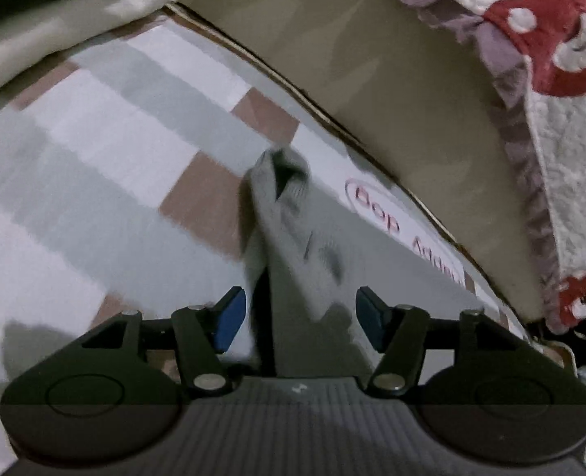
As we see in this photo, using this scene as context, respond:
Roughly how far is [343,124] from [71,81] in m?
0.332

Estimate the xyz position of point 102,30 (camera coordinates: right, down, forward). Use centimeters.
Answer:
(-17.9, -19.1, 19.3)

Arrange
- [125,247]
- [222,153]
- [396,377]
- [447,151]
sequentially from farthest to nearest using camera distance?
[447,151], [222,153], [125,247], [396,377]

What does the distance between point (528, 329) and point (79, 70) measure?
1036 millimetres

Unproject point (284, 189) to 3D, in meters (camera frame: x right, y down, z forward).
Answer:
(-0.006, -0.035, 0.218)

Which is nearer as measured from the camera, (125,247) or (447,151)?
(125,247)

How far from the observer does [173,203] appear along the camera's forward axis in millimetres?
193

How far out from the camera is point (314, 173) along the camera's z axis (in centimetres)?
30.4

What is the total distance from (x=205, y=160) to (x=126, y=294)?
0.121 m

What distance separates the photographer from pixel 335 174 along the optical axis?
12.95 inches

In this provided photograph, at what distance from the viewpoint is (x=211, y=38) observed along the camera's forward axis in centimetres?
30.4

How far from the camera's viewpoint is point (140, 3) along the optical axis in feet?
0.672

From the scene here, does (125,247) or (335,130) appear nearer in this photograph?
(125,247)

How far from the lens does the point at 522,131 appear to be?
12.03 inches

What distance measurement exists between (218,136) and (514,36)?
1.021 ft

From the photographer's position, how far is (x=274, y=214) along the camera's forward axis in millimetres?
203

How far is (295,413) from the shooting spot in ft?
0.180

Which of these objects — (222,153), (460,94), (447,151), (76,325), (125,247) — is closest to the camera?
(76,325)

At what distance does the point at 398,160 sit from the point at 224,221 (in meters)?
0.299

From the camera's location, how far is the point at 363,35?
0.299 meters

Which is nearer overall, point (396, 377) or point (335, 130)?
point (396, 377)

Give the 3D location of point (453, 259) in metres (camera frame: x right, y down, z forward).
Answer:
(0.261, 0.037, 0.450)

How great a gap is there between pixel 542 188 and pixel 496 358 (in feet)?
1.496
